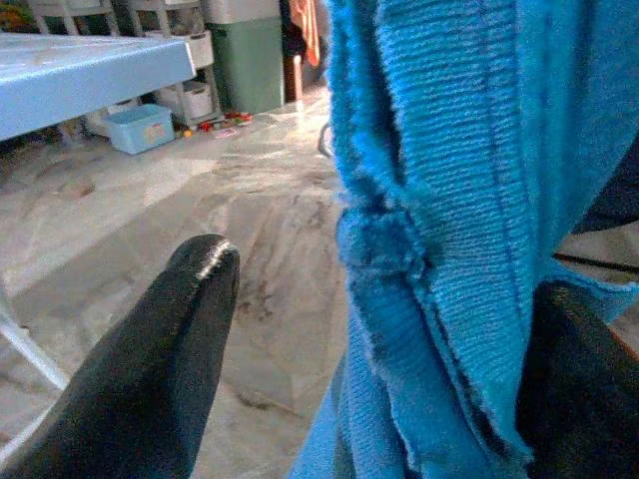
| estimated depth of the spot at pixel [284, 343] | 102.5 cm |
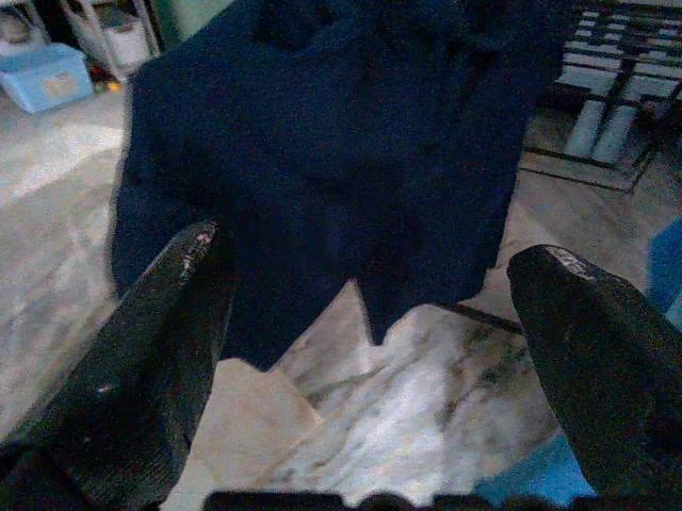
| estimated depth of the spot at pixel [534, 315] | 9.2 cm |
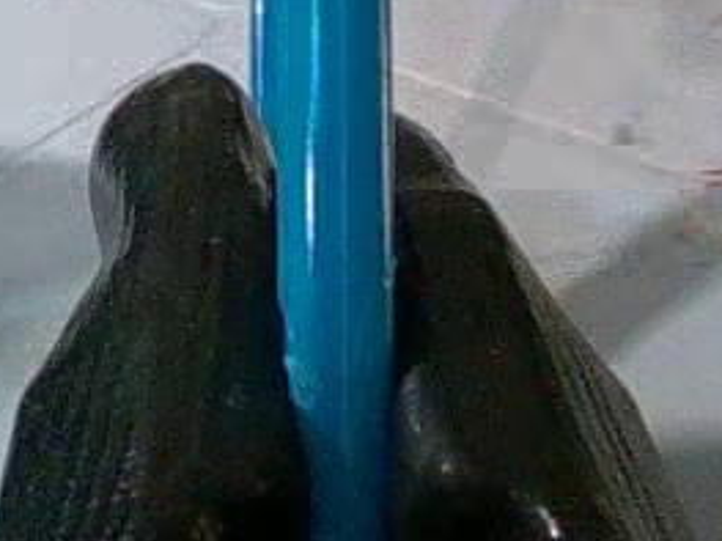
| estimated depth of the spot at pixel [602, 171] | 20.9 cm |
